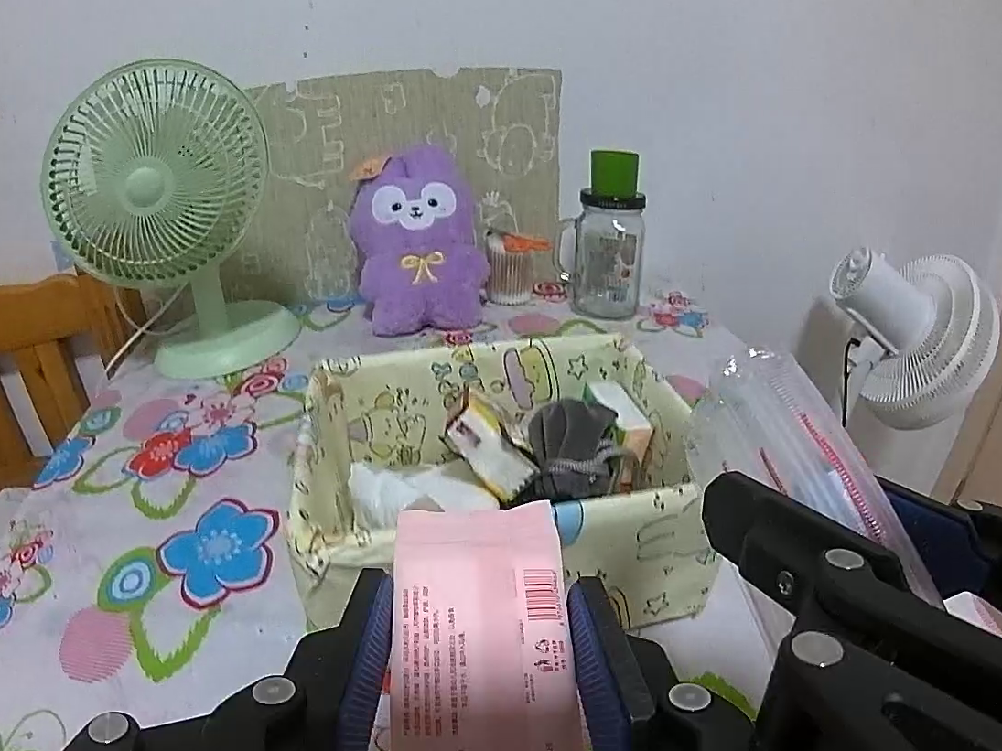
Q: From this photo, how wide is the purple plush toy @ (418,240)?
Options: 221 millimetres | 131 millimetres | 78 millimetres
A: 131 millimetres
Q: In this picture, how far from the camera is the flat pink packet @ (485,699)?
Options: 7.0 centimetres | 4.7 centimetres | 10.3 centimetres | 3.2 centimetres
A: 10.3 centimetres
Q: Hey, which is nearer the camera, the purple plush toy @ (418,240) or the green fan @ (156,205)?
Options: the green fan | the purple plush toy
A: the green fan
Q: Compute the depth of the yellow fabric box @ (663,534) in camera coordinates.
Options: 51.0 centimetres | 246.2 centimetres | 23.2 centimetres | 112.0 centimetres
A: 23.2 centimetres
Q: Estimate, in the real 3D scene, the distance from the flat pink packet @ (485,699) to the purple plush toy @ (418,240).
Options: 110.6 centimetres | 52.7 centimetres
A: 52.7 centimetres
